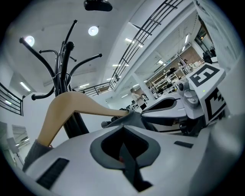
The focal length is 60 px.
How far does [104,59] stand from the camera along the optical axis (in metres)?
3.941

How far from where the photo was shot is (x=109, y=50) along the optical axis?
11.279ft

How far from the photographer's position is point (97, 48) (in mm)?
3025

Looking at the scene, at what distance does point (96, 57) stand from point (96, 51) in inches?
177.20

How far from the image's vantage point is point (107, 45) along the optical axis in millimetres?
3081

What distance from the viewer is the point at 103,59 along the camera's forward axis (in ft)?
12.974

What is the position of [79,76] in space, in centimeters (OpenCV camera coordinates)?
(-386.5, -192.3, 430.7)

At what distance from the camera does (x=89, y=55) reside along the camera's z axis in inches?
127.03

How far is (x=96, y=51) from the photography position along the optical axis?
125.20 inches

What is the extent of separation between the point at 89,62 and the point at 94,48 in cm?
119.3

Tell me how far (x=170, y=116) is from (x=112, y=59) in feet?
16.804

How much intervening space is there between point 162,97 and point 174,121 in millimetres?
86

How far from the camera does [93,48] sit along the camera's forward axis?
287.2 centimetres

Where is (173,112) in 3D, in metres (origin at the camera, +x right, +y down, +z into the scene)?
(0.084, 0.025, 0.077)

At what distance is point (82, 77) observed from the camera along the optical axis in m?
4.600

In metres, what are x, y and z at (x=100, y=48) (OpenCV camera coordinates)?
(-1.536, -3.357, 3.106)
